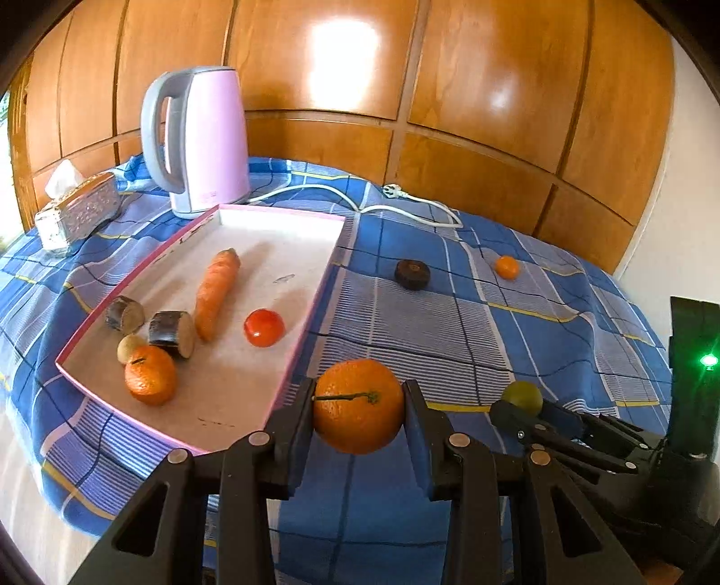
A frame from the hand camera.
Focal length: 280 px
Need to know the nearer one: the spot at pixel (x=343, y=160) or the spot at pixel (x=265, y=285). Answer: the spot at pixel (x=265, y=285)
I'd like to know which is nearer the camera: the spot at pixel (x=215, y=155) or the spot at pixel (x=357, y=92). Answer: the spot at pixel (x=215, y=155)
distance the spot at pixel (x=206, y=424) and the spot at pixel (x=215, y=155) Answer: 35.6 centimeters
Which is nearer to the camera, would you say: the spot at pixel (x=214, y=436) or the spot at pixel (x=428, y=162)? Answer: the spot at pixel (x=214, y=436)
Depth reading at the spot at pixel (x=206, y=424)? Answer: 14.5 centimeters
Say how far the spot at pixel (x=214, y=436) is from the spot at pixel (x=357, y=92). Answer: 57.1 centimeters
Can you measure the spot at pixel (x=265, y=285) to the spot at pixel (x=343, y=160)? Answer: 38.4 centimeters
